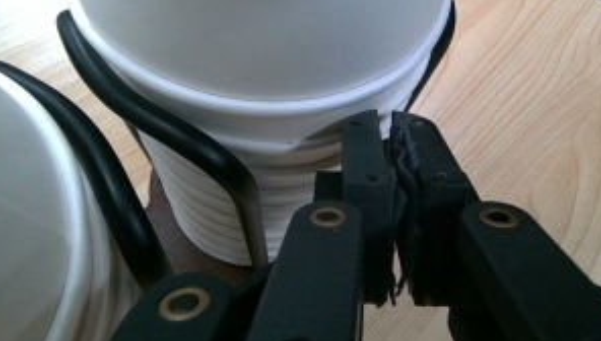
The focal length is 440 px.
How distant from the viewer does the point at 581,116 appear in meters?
0.27

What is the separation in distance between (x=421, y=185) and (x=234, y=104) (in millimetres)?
39

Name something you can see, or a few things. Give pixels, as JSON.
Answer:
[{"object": "black wire holder", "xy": [177, 134]}]

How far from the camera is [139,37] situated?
0.08 m

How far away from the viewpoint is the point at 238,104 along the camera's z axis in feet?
0.28

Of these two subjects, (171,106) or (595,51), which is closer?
(171,106)

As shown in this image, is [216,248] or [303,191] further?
[216,248]

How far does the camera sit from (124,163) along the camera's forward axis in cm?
23.9

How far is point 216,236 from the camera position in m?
0.17

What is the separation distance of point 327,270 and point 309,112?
0.123 ft

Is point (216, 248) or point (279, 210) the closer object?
point (279, 210)

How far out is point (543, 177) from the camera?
247mm

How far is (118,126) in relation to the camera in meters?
0.25

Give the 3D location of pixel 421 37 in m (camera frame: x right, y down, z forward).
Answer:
(0.030, -0.032, 0.104)

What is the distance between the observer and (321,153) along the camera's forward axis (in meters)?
0.10

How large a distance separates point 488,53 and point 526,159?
0.08 m

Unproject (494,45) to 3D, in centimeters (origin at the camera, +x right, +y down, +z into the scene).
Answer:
(13.5, -8.6, 29.0)
